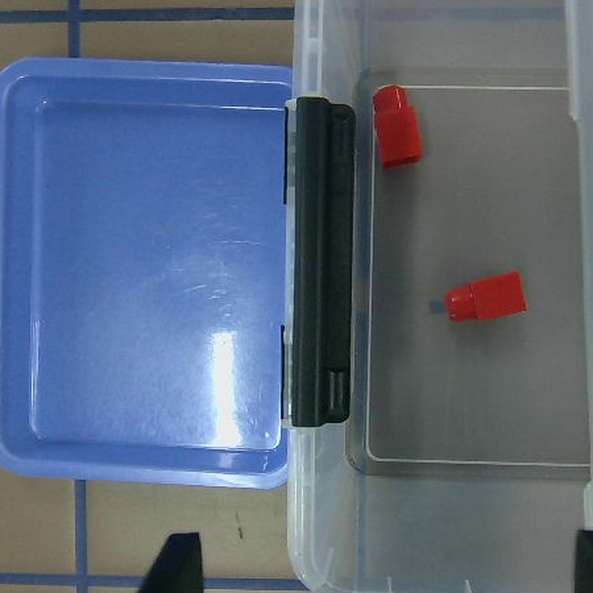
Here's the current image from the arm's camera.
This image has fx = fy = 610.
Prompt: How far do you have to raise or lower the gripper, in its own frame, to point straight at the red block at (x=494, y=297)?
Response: Shift 4.1 cm up.

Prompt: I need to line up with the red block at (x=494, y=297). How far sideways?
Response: 10.2 cm right, roughly.

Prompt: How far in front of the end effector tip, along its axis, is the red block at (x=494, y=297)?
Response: About 31.0 cm along the axis.

